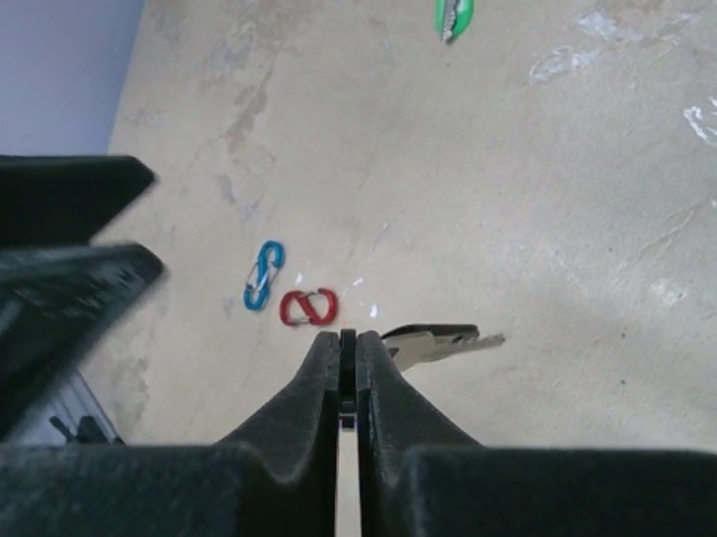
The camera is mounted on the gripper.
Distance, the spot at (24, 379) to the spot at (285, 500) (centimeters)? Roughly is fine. 14
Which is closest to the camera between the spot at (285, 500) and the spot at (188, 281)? spot at (285, 500)
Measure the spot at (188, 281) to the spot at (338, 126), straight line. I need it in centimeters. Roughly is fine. 20
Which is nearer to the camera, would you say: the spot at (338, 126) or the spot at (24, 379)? spot at (24, 379)
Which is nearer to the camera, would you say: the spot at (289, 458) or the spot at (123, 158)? spot at (289, 458)
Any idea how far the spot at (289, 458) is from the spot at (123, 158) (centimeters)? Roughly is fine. 16
